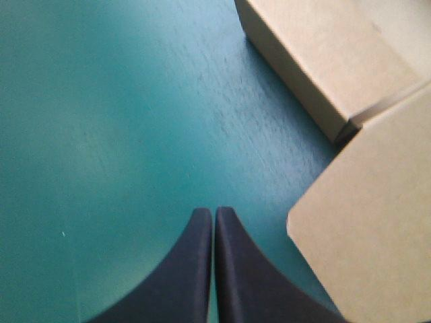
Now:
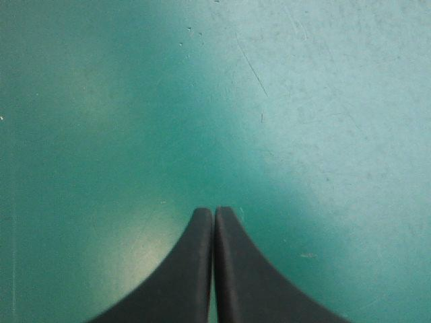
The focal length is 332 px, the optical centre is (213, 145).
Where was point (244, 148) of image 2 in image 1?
hidden
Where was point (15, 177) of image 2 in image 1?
[81, 282]
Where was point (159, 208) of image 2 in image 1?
hidden
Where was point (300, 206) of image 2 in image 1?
hidden
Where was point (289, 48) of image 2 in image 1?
[257, 178]
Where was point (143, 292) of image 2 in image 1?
on the gripper
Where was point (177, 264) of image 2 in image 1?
on the gripper
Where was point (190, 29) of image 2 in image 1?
[192, 168]
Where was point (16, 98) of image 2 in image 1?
[77, 223]
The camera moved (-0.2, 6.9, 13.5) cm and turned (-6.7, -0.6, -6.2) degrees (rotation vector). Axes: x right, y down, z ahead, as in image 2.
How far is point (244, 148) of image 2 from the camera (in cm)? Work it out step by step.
Same point in image 1: hidden, so can't triangulate
Depth by eye: about 23.7 cm
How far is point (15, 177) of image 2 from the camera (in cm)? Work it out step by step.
Same point in image 1: (81, 282)
Lens distortion: small
Without the rotation = (81, 282) rotated by (6.7, 0.6, 6.2) degrees = (78, 224)
Disparity in x = 78 - 15 = 63 px
Pixels from centre = 78 - 213 = -135 px
Depth = (focal length * move right - pixels from centre * move ahead) / disparity = (332 * (-0.2) - (-135) * 13.5) / 63 = (-66.4 - (-1822.5)) / 63 = 1756.1 / 63 = 27.9 cm
